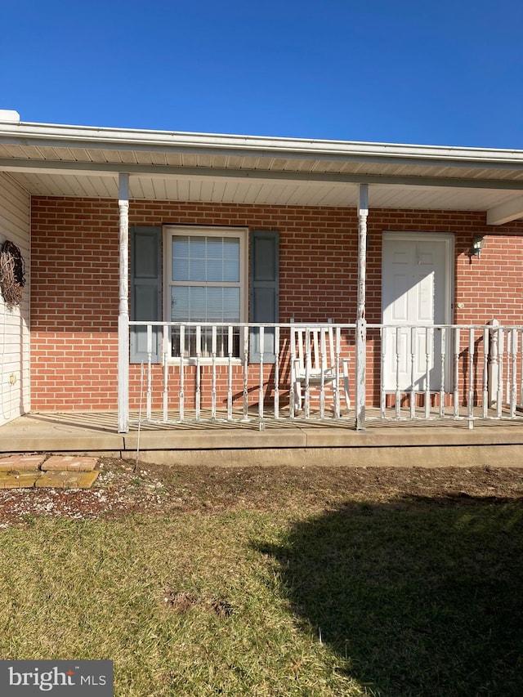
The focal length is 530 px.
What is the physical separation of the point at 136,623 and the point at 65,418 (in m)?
3.66

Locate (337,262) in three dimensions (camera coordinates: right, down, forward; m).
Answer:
(0.96, -1.08, 6.67)

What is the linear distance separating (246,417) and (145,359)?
1717 millimetres

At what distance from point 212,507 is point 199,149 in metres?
2.96

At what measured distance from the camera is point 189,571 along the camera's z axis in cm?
292

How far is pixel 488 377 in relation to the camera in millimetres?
6902

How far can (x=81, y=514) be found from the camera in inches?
148

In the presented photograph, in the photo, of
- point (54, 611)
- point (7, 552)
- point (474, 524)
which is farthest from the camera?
point (474, 524)

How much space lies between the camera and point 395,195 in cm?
602

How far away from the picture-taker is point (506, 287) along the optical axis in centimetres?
689

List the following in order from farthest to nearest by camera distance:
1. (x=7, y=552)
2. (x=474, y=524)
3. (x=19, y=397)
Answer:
1. (x=19, y=397)
2. (x=474, y=524)
3. (x=7, y=552)

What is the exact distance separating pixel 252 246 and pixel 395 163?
7.06 ft

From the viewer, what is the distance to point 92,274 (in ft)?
20.5

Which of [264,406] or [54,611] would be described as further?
[264,406]

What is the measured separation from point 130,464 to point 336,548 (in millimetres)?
2186

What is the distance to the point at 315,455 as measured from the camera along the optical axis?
5.00m

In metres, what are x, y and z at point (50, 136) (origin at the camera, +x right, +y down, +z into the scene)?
(-1.73, -1.73, 4.32)

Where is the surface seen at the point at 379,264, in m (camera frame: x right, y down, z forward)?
(1.49, -1.06, 6.68)

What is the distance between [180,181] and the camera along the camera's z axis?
18.1 feet

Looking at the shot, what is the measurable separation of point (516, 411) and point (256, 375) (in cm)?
308

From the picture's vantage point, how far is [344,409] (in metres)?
6.26

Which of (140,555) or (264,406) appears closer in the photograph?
(140,555)

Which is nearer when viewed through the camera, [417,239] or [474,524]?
[474,524]
